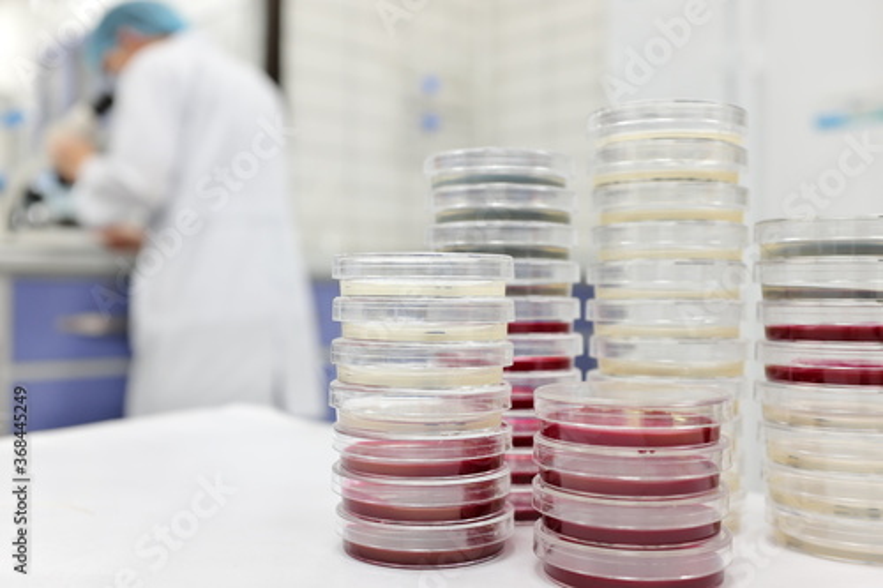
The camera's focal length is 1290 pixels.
How far is the stack of petri dish near (x=671, y=246) from where the picture was taken in inches? Return JSON.
Answer: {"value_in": 28}
Width across the stack of petri dish near (x=671, y=246), please. Report lengths in inches. Return JSON.
Answer: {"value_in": 3}
How much does the stack of petri dish near (x=671, y=246) measure along its longest side in inches? Return JSON.
Answer: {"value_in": 9}
Guess how far the transparent plastic dish near (x=633, y=562) is from the lens. Report lengths in inches. Return JSON.
Answer: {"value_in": 25}
How big is the transparent plastic dish near (x=633, y=562) along its longest side in inches? Return JSON.
Answer: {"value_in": 4}
